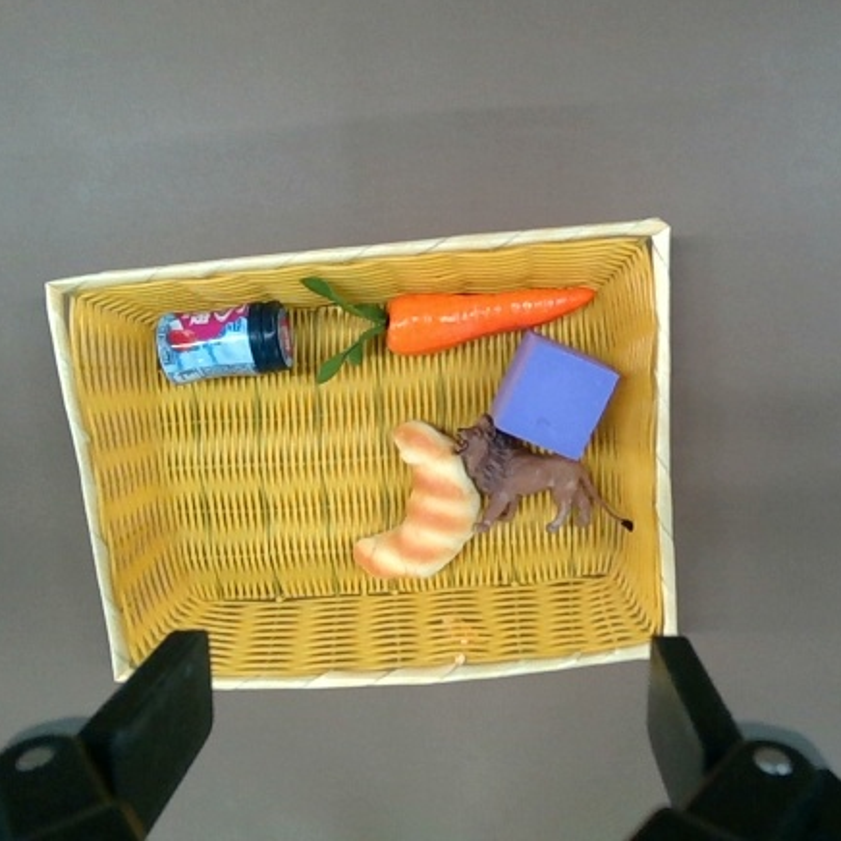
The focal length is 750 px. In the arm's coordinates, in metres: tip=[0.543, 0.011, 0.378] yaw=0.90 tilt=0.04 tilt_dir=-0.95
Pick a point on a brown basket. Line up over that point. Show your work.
Brown basket: at (236, 488)
Going straight down, the gripper lands at: (471, 386)
Offset right in the image ≈ -0.174 m
Offset up in the image ≈ -0.073 m
Image right, in the arm's axes = (cos(yaw), sin(yaw)) = (cos(0.90), sin(0.90)) = (0.622, 0.783)
Image up, in the arm's axes = (-sin(yaw), cos(yaw)) = (-0.783, 0.622)
Move = offset right · image right + offset up · image up = -0.174 · (0.622, 0.783) + (-0.073) · (-0.783, 0.622) = (-0.051, -0.182) m
Target = tip + move = (0.543, 0.011) + (-0.051, -0.182) = (0.492, -0.171) m
Length of the move = √((-0.051)² + (-0.182)²) = 0.189 m
Lined up already (within 0.02 m)? 0.189 ≥ 0.02, so no
